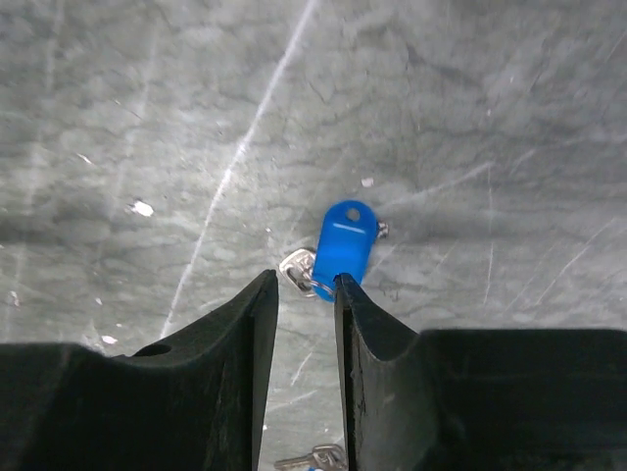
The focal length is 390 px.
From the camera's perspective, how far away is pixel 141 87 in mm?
141

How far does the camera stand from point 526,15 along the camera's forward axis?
0.119 metres

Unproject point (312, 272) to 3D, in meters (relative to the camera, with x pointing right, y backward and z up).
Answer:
(-0.004, -0.171, -0.017)

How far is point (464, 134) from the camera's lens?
140 millimetres

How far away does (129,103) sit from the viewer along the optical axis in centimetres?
14.5

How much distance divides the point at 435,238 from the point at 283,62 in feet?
0.302

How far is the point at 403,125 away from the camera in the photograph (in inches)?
5.50

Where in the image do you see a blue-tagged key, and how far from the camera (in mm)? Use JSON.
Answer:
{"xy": [345, 239], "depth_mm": 162}

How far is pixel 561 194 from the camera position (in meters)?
0.148

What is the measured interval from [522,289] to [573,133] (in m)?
0.071

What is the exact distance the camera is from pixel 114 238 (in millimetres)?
179

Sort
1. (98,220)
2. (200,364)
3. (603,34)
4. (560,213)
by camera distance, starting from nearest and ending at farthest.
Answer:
(200,364), (603,34), (560,213), (98,220)

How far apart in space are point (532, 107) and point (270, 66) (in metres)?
0.092

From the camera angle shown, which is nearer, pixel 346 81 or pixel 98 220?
pixel 346 81

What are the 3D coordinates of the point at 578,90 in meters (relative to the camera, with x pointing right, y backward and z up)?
(0.087, -0.128, 0.048)

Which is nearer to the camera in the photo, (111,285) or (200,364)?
(200,364)

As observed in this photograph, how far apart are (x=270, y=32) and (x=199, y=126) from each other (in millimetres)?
44

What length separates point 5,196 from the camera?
17.2 centimetres
